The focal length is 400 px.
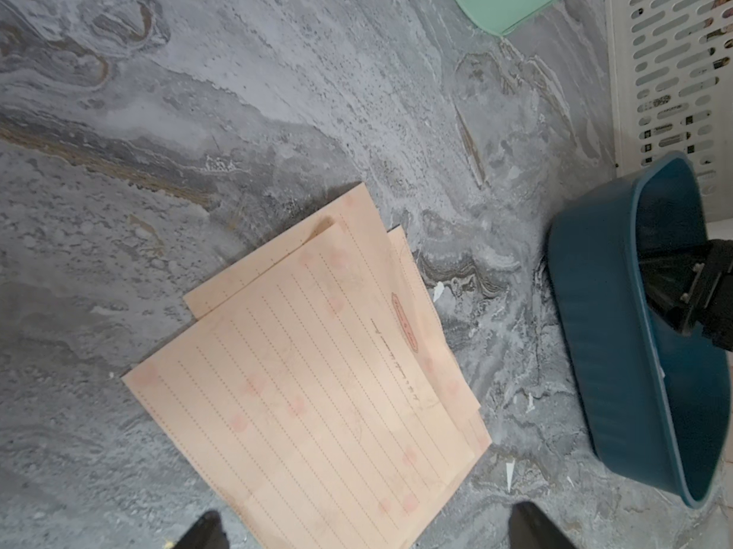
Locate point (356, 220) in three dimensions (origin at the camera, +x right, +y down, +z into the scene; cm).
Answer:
(-0.5, -2.5, 19.8)

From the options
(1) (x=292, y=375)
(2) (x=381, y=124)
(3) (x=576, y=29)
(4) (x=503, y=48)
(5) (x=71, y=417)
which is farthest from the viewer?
(3) (x=576, y=29)

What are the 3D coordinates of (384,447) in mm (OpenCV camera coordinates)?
(9, 83, 199)

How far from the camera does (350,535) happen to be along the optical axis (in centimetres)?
18.4

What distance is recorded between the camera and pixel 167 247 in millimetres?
152

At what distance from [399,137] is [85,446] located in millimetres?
193

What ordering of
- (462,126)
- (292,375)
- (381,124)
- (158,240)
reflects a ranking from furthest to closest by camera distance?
(462,126), (381,124), (292,375), (158,240)

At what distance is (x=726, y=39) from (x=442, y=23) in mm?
265

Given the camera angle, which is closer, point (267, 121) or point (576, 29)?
point (267, 121)

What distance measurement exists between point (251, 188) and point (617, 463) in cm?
32.5

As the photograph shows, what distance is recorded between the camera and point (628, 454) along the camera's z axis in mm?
290

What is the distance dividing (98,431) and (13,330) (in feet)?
0.130

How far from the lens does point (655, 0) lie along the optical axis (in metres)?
0.372

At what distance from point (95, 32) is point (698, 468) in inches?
18.06

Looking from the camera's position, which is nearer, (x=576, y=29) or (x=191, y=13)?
(x=191, y=13)

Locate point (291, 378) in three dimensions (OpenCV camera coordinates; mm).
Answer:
(-33, 43, 174)

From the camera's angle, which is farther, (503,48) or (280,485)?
(503,48)

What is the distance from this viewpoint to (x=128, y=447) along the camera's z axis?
5.42 inches

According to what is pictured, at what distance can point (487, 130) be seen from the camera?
275 millimetres

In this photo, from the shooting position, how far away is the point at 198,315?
0.155m

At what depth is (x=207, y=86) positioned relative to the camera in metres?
0.166

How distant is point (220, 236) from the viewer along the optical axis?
16.3 centimetres

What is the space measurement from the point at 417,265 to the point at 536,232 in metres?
0.127
